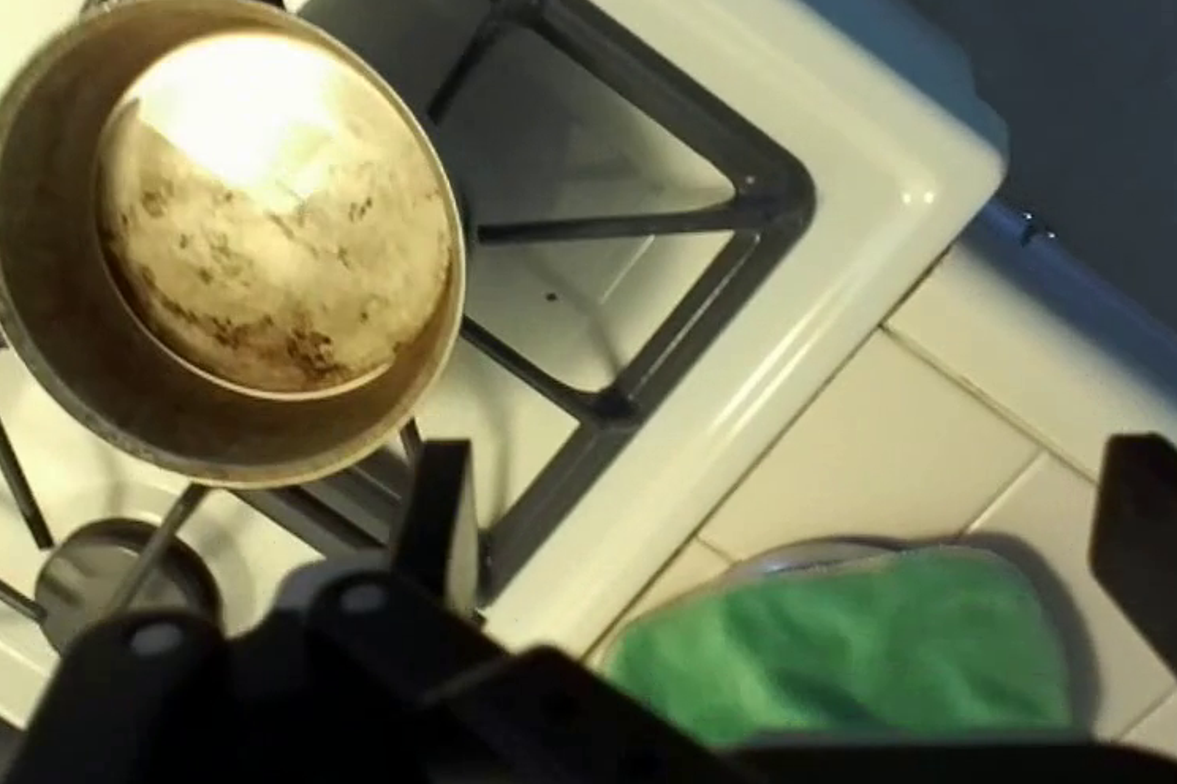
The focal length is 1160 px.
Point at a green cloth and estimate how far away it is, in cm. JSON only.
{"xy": [907, 647], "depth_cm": 43.6}
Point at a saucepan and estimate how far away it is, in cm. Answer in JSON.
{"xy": [225, 252], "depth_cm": 42.7}
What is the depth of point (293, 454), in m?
0.401
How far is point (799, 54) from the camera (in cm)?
40.7
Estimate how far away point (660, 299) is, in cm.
46.0
